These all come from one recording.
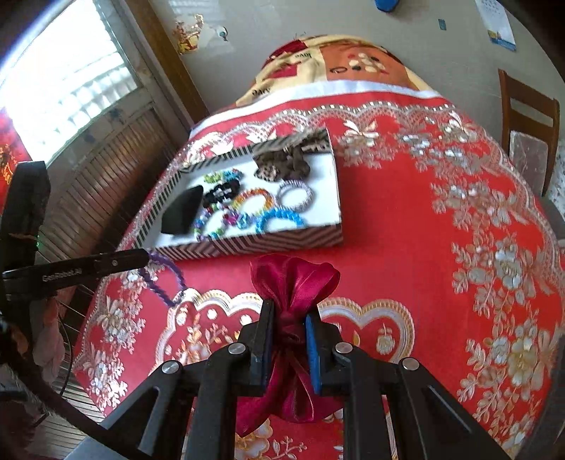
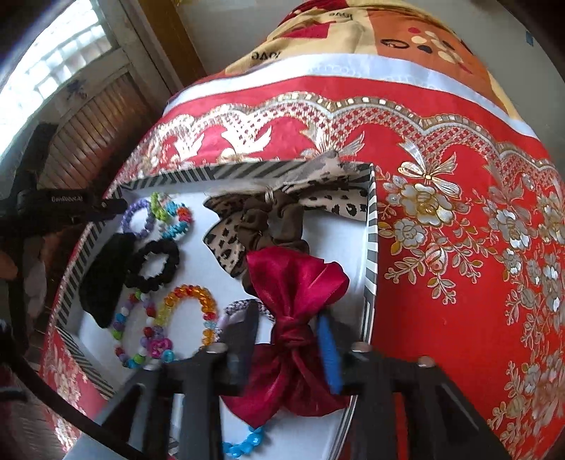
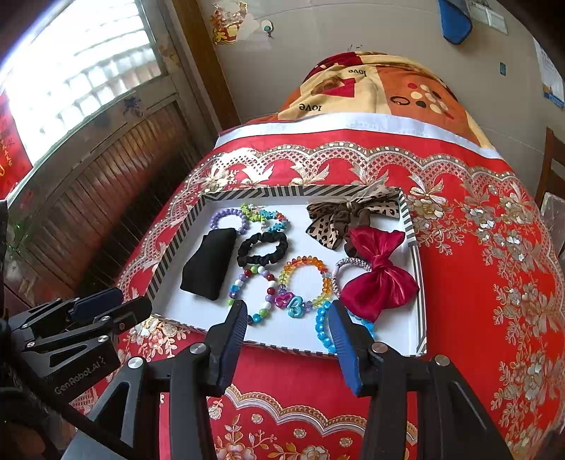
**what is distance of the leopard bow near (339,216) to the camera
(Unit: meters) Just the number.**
0.271

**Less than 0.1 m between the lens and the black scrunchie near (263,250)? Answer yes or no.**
no

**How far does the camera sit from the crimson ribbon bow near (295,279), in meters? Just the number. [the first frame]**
0.116

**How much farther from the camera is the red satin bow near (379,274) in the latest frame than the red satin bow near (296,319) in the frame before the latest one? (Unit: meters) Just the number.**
0.103

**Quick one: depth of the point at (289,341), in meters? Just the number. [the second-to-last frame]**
0.107

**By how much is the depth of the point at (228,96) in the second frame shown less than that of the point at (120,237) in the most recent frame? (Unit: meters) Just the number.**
0.177

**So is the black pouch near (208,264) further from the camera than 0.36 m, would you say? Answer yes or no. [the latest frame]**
no

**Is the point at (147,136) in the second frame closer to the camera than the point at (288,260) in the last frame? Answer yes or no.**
no

